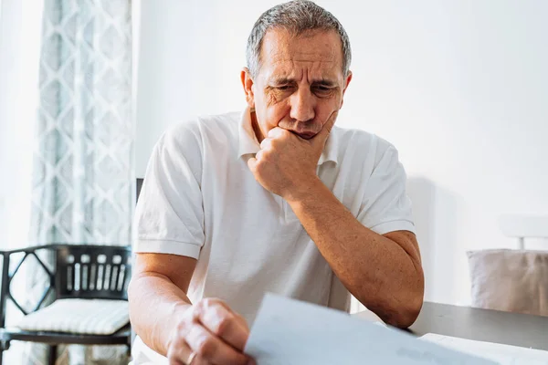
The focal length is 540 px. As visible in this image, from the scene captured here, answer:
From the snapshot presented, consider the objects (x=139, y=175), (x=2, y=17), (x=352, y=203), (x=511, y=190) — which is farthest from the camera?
(x=139, y=175)

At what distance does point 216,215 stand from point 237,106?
5.54 feet

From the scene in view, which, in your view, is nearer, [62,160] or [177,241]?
[177,241]

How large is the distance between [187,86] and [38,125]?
0.80 metres

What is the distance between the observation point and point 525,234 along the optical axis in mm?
1892

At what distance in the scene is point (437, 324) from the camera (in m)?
1.01

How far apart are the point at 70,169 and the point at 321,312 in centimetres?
246

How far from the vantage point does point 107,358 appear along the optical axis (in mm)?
2715

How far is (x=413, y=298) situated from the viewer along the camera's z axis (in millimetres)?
995

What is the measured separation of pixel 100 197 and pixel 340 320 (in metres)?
2.50

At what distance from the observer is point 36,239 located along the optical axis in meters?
2.56

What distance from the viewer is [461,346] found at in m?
0.82

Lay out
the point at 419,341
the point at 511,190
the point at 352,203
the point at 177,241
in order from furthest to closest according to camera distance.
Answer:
the point at 511,190, the point at 352,203, the point at 177,241, the point at 419,341

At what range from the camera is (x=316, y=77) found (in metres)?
1.03

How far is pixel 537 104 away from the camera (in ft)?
6.41

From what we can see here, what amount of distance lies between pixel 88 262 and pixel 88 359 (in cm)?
55

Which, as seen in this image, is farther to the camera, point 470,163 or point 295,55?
point 470,163

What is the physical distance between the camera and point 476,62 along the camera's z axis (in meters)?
2.08

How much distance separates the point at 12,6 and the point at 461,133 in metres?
2.10

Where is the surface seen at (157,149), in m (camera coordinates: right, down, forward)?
(-0.25, -0.07, 1.15)

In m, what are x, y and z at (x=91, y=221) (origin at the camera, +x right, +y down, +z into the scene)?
(-0.92, 0.20, 2.74)

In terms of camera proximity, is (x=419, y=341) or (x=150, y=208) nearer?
(x=419, y=341)

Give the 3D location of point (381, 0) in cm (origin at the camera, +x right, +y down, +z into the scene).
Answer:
(45, -77, 230)
